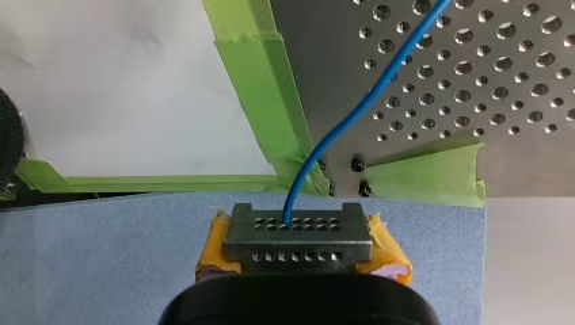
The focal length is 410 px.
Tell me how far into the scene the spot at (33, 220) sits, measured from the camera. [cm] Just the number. 46.1
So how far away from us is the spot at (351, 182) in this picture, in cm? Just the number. 32.7
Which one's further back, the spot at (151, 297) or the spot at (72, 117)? spot at (151, 297)
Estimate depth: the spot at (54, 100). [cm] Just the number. 34.4
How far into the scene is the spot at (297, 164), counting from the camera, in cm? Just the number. 32.8
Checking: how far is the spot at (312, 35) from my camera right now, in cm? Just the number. 23.7
